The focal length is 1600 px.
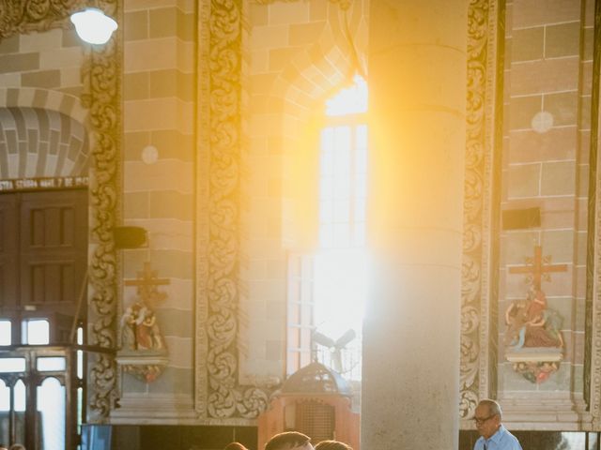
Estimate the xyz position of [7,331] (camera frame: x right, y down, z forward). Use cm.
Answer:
(-347, 126, 1898)

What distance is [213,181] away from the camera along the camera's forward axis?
17.3 metres

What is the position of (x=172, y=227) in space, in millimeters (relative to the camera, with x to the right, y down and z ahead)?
(-1379, 25, 17207)

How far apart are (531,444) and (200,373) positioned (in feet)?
13.0

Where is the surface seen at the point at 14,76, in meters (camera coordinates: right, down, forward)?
(-3.39, -1.77, 18.99)

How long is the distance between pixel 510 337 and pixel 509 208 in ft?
4.24

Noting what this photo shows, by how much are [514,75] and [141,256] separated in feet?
15.1

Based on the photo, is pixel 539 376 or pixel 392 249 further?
pixel 539 376

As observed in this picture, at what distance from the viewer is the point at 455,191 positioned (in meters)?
6.94

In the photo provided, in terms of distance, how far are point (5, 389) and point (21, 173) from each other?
272cm

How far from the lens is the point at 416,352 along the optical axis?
672 centimetres

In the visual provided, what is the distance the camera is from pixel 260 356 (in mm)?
17037

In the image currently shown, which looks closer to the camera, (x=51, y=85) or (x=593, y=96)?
(x=593, y=96)

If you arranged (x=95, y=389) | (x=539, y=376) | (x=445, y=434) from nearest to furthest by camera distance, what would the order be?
(x=445, y=434) < (x=539, y=376) < (x=95, y=389)

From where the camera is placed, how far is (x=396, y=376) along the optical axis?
6.72 m

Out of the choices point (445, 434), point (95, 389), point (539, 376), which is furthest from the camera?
point (95, 389)

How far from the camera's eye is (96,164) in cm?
1787

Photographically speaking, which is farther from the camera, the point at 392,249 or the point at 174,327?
the point at 174,327

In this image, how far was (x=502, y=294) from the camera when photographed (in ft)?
50.0

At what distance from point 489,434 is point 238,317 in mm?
6989

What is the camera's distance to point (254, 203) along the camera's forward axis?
17419mm

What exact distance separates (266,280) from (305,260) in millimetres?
708

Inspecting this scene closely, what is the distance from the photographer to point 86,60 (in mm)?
18213
